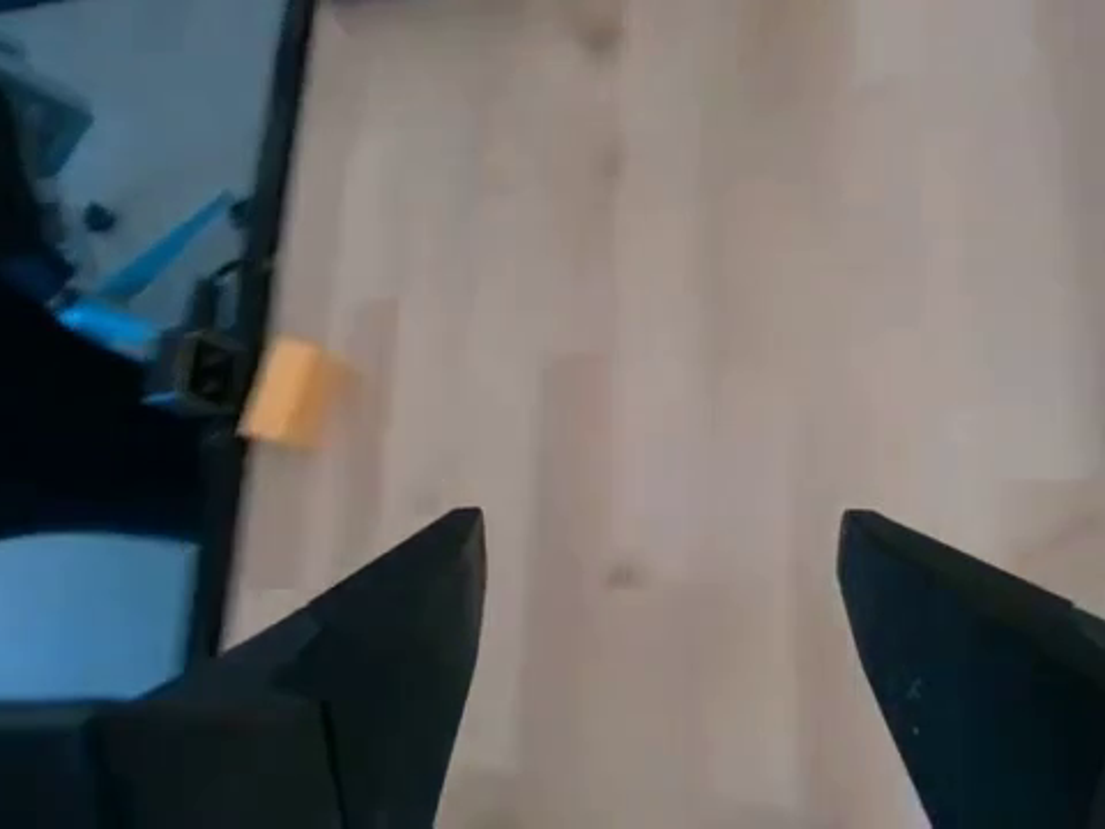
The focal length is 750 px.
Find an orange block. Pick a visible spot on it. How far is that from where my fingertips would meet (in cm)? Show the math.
Where the fingertips would meet: at (663, 542), depth ≈ 10.9 cm
Orange block: at (286, 390), depth ≈ 44.4 cm
Ahead = object depth - fingertip depth = 44.4 - 10.9 = 33.5 cm
Right of the fingertips ≈ -19.2 cm
Down from the fingertips ≈ -3.3 cm
Straight-line distance = √(ahead² + right² + down²) = √(33.5² + (-19.2)² + (-3.3)²) = 38.8 cm
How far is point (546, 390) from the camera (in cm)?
43.3
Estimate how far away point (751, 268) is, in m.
0.42
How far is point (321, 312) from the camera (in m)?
0.48
